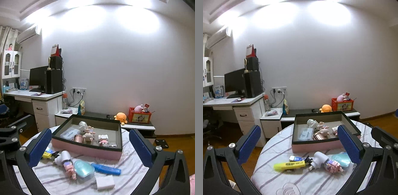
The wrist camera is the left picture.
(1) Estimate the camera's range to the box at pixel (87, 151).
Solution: It's 290 millimeters away.
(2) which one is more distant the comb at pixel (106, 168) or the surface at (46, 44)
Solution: The surface at (46, 44) is further.
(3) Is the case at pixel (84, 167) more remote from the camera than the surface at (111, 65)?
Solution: No.
